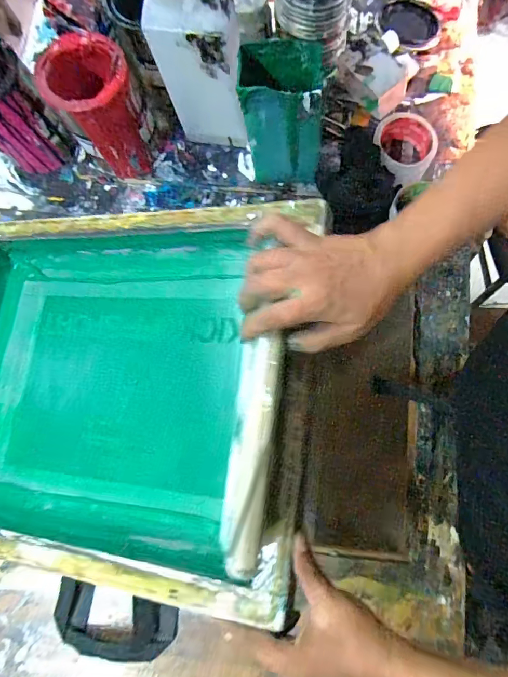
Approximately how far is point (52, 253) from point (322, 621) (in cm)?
55.5

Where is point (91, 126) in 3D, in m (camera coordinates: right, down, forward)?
(-0.206, -0.277, 0.573)

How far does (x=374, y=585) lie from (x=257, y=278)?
1.439ft

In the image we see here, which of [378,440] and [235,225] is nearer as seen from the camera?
[235,225]

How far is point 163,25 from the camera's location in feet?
1.53

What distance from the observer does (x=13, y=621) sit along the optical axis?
58.2 cm

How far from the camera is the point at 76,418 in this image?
0.56 meters

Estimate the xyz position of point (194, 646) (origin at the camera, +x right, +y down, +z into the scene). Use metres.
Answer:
(-0.072, 0.395, 0.555)

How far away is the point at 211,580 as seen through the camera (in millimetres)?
388

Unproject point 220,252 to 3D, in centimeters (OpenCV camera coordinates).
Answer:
(-3.5, -10.3, 50.3)

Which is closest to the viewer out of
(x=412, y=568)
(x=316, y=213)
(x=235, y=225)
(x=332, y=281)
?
(x=332, y=281)

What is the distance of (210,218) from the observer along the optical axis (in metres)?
0.48

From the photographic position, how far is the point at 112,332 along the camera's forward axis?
56.1cm

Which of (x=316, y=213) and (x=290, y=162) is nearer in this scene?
(x=316, y=213)

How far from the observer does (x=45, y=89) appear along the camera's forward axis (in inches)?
20.27

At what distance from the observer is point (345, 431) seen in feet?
1.88

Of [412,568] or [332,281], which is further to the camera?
[412,568]

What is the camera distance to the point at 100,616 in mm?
562

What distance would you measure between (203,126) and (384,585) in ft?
2.24

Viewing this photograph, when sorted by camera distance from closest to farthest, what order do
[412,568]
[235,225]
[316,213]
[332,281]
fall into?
[332,281] < [316,213] < [235,225] < [412,568]

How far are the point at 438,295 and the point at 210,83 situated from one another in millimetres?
416

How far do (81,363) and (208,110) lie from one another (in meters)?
0.38

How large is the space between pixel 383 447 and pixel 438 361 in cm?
14.3
